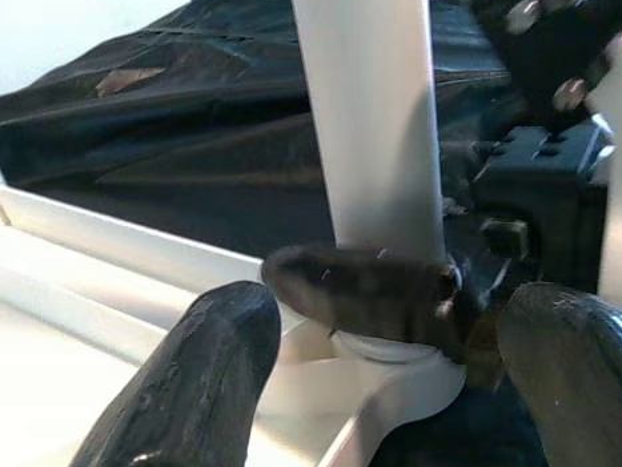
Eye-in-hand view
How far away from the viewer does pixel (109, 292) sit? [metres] Estimated at 0.264 metres.
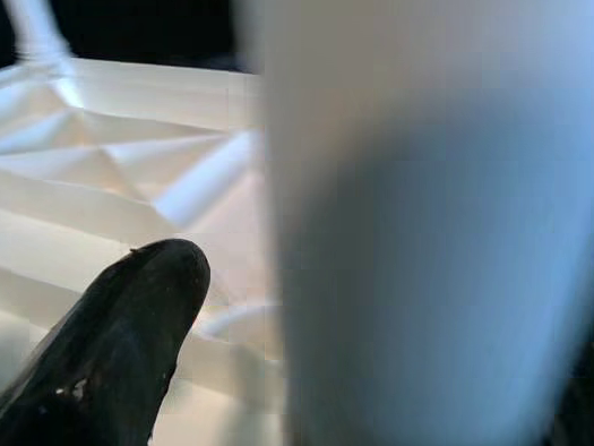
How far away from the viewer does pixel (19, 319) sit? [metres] Estimated at 0.211 metres.
